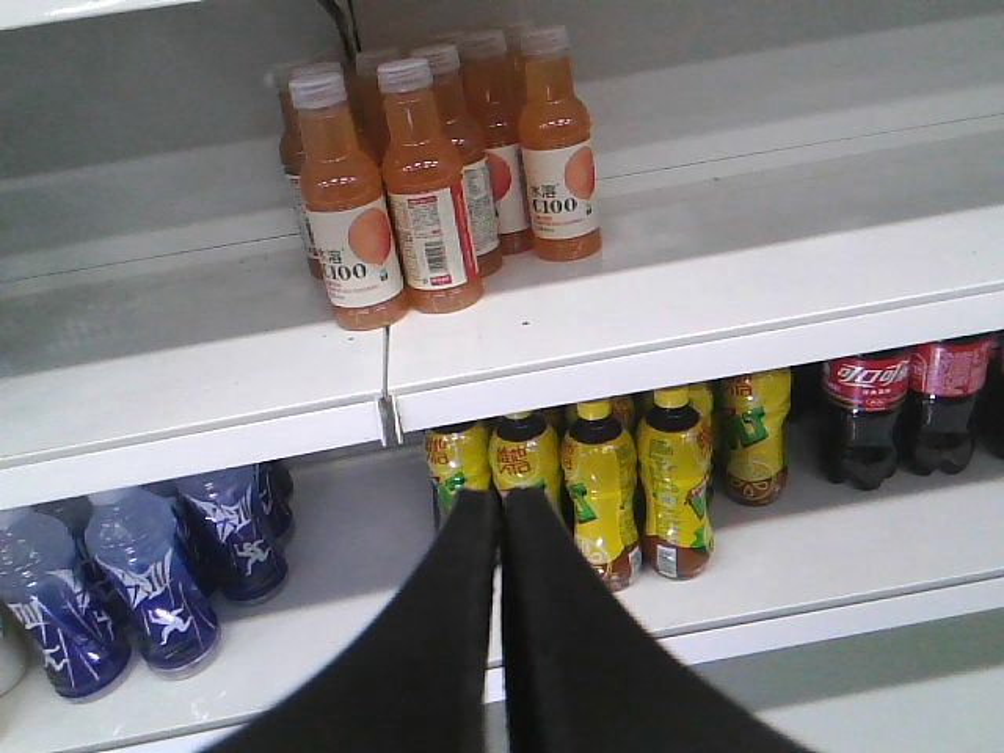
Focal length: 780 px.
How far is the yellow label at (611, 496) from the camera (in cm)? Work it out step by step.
Actual size ≈ 5.4 cm
Endpoints: (573, 500), (632, 495)
Size in pixels = sqrt((632 - 573)^2 + (500 - 495)^2) = 59 px
Distance = focal length * actual size / size in pixels = 780 * 5.4 / 59 = 71.4 cm
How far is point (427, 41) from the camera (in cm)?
73.3
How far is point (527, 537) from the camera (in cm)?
9.9
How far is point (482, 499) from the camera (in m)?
0.112
